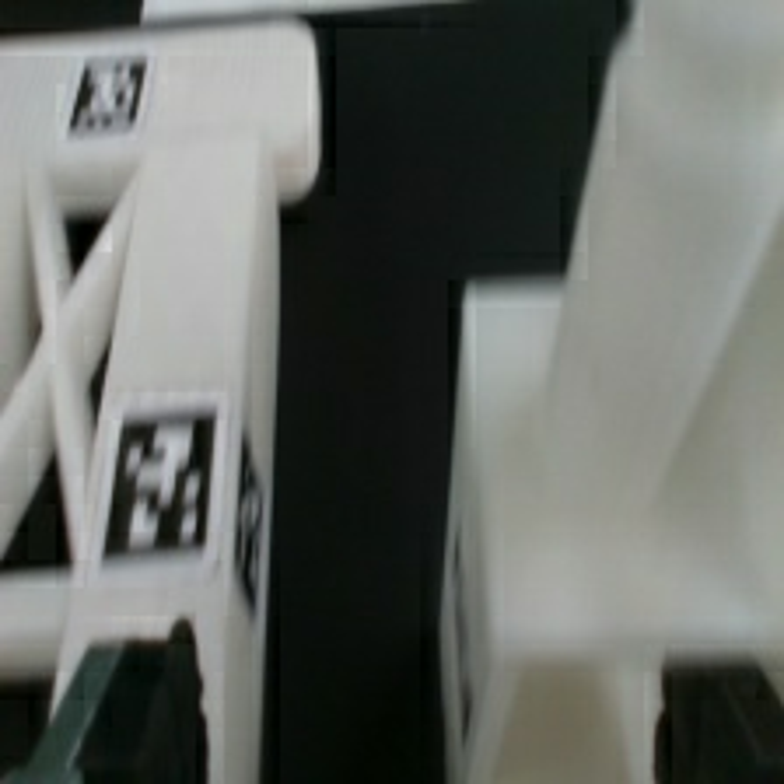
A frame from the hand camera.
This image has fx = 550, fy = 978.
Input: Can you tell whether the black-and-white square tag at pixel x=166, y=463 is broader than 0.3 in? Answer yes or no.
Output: Yes
